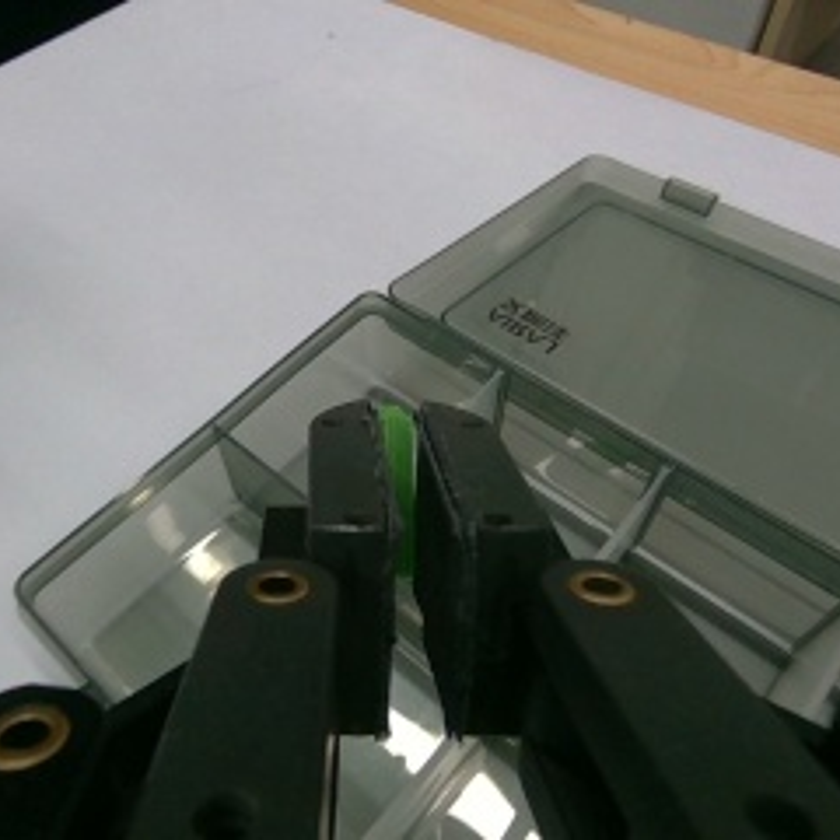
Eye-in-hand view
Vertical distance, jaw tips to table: 10.5cm
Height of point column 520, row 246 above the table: 1.7cm
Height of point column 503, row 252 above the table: 2.0cm
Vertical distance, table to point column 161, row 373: 0.0cm
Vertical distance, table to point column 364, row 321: 3.7cm
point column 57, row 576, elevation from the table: 3.8cm
